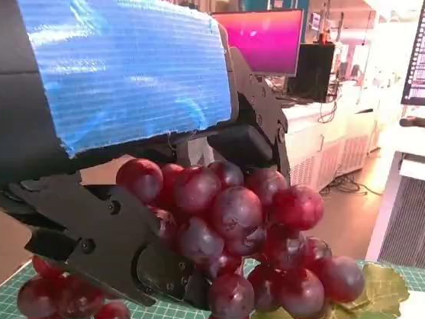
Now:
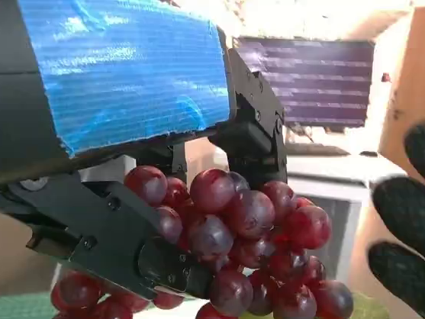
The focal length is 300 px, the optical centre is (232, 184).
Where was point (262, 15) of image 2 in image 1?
out of view
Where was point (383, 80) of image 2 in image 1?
out of view
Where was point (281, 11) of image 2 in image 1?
out of view
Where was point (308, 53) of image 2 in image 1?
out of view
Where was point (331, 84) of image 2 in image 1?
out of view
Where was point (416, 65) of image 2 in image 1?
out of view
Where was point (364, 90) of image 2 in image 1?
out of view
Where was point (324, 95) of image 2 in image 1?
out of view
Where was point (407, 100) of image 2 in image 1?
out of view
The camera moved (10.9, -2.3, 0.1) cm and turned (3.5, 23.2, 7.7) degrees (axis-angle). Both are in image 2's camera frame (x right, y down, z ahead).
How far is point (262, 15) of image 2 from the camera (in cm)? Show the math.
Match in image 1: out of view, so can't triangulate
Estimated depth: about 472.3 cm
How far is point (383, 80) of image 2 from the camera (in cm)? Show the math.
Match in image 1: out of view, so can't triangulate
Estimated depth: about 394.7 cm
